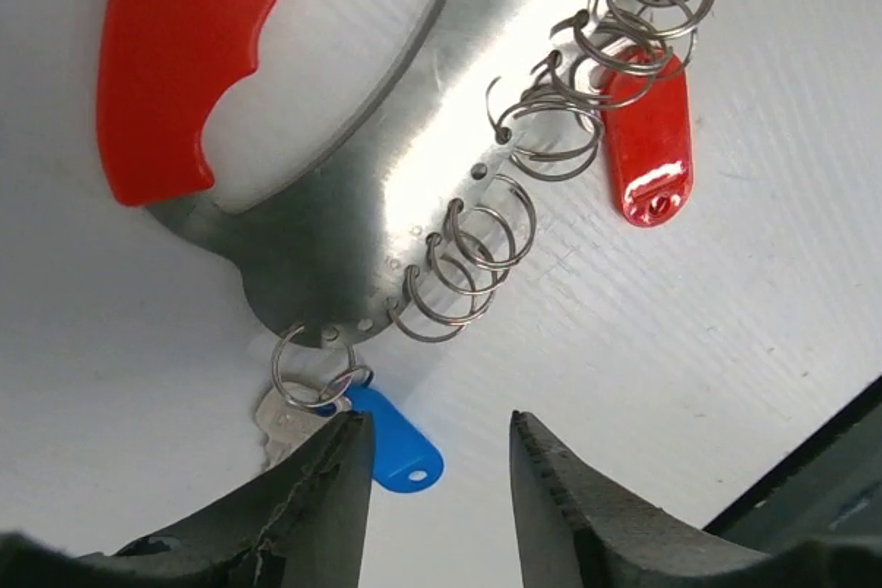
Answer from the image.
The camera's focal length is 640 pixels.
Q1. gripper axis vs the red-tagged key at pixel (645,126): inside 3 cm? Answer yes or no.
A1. No.

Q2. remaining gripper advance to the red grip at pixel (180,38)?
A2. 3.8 cm.

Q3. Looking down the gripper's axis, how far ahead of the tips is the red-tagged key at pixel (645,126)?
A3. 6.3 cm.

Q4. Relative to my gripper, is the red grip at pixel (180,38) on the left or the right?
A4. Left.

